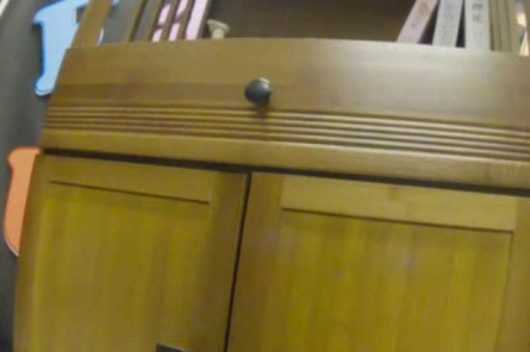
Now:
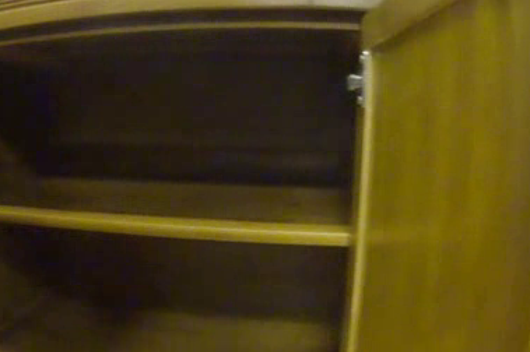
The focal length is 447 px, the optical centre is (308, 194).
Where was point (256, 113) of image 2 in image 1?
hidden
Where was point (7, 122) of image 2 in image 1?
hidden
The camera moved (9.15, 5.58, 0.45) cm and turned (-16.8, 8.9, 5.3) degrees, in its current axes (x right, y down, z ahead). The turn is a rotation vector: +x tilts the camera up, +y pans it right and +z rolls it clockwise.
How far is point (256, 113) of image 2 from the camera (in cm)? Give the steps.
Match in image 1: hidden, so can't triangulate
Depth by eye ~ 75.0 cm
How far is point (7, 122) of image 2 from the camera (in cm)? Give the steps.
Match in image 1: hidden, so can't triangulate
Depth by eye ~ 60.0 cm
